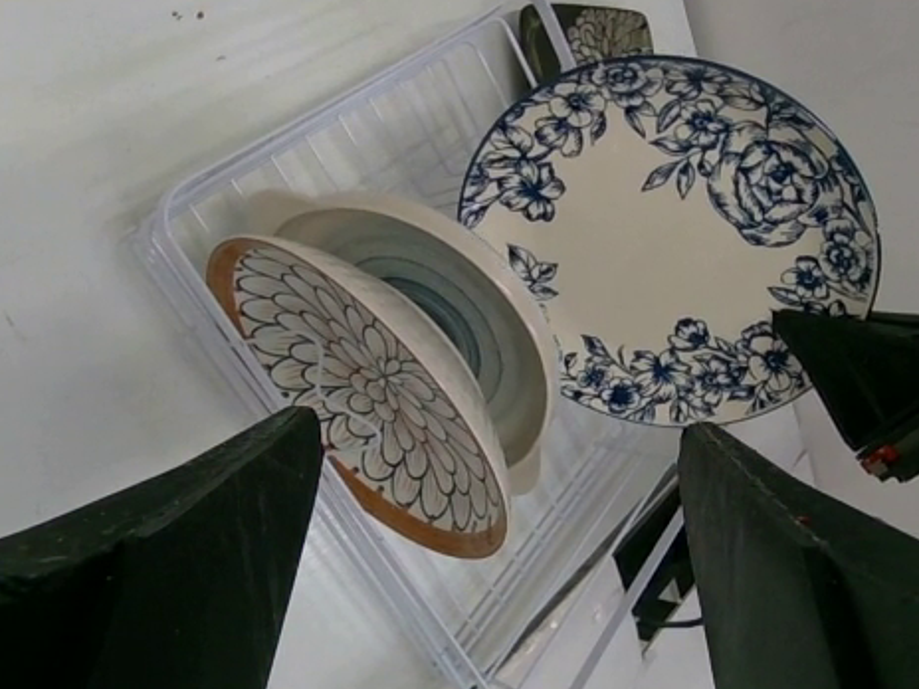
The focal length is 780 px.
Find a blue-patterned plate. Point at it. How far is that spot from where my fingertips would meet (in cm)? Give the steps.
Where the fingertips would meet: pixel (495, 428), depth ≈ 14.9 cm
Blue-patterned plate: pixel (666, 196), depth ≈ 39.7 cm
Ahead = object depth - fingertip depth = 39.7 - 14.9 = 24.8 cm
Right of the fingertips ≈ 7.7 cm
Down from the fingertips ≈ -9.0 cm
Total distance = √(ahead² + right² + down²) = √(24.8² + 7.7² + (-9.0)²) = 27.5 cm
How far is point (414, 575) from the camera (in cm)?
56.1
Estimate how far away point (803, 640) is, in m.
0.08
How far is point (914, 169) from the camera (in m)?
0.79
